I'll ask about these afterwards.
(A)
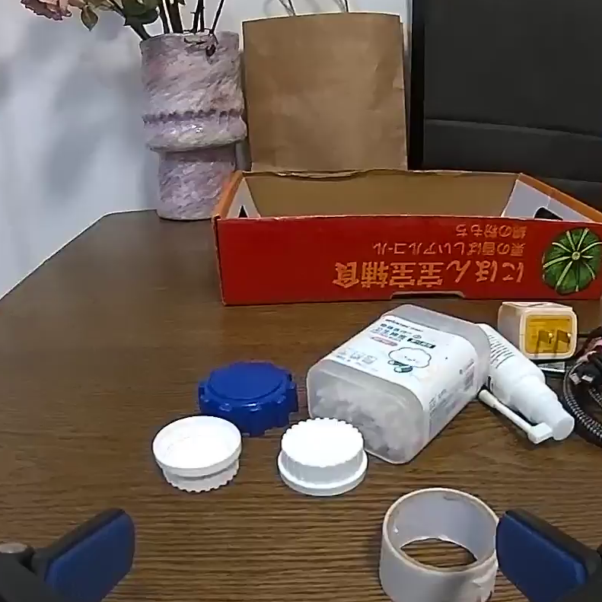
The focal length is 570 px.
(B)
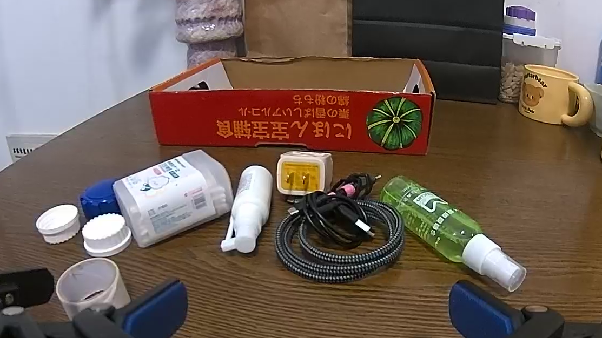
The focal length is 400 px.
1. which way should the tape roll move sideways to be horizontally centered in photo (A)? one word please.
Left
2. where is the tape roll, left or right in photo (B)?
Left
